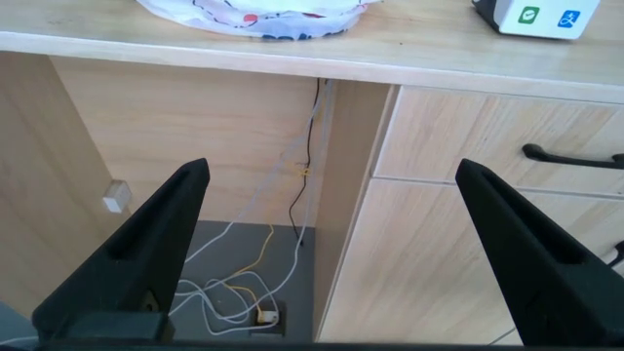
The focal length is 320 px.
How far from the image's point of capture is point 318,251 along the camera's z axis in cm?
105.8

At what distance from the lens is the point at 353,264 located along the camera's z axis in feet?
1.88

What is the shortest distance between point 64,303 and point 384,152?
1.130 ft

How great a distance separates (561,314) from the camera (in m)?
0.08

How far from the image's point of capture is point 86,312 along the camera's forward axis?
0.07 m

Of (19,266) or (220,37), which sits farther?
(19,266)

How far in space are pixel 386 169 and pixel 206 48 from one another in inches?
9.39

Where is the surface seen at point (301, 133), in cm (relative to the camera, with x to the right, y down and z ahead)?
(-2.7, -14.6, 98.4)

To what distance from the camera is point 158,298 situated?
85 mm

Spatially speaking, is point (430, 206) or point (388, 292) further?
point (388, 292)

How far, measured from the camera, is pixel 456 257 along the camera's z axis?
0.55 meters

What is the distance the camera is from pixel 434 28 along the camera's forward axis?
0.38m

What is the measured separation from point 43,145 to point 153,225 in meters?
1.01

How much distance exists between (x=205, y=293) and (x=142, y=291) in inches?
45.50

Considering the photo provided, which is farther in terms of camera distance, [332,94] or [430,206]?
[332,94]

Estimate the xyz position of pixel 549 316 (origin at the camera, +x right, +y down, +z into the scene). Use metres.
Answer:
(0.059, 0.033, 0.080)

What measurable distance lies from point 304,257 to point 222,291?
0.31 metres

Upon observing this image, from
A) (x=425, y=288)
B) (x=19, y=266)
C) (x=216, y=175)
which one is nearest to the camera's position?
(x=425, y=288)

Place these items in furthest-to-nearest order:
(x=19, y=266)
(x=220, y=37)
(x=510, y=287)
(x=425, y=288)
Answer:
(x=19, y=266)
(x=425, y=288)
(x=220, y=37)
(x=510, y=287)

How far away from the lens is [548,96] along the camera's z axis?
31.7 cm

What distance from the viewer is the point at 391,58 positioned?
0.31m

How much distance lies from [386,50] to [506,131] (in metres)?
0.16

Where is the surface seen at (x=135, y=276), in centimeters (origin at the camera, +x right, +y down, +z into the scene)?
(-4.0, 2.1, 7.4)
